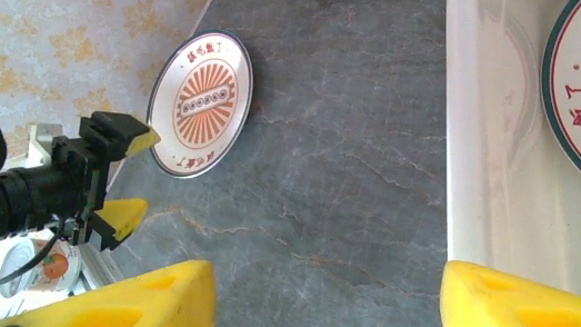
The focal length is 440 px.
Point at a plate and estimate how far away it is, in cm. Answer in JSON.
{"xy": [201, 98], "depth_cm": 52.4}
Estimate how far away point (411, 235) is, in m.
0.35
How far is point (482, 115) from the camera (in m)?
0.17
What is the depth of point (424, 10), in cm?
39.3
